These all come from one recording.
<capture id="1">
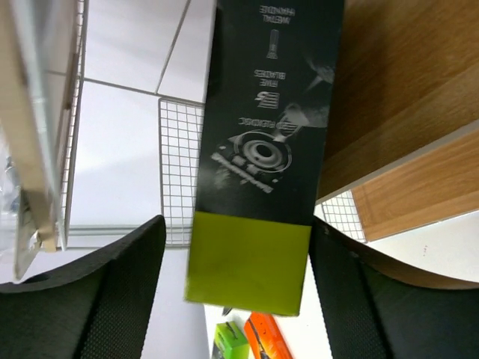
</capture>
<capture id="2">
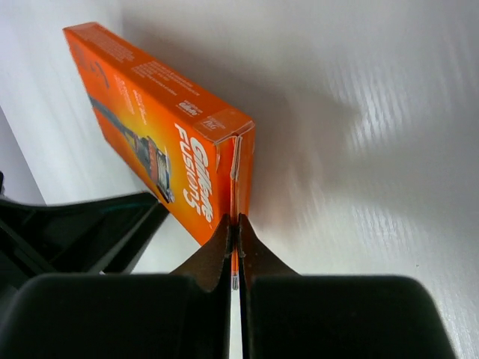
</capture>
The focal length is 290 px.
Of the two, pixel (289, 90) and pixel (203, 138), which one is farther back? pixel (289, 90)
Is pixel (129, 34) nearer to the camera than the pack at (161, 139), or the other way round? the pack at (161, 139)
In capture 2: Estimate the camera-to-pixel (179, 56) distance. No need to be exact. 198 mm
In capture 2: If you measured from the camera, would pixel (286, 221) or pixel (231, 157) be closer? pixel (231, 157)
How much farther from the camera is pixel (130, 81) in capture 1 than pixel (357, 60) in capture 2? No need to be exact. 333 mm
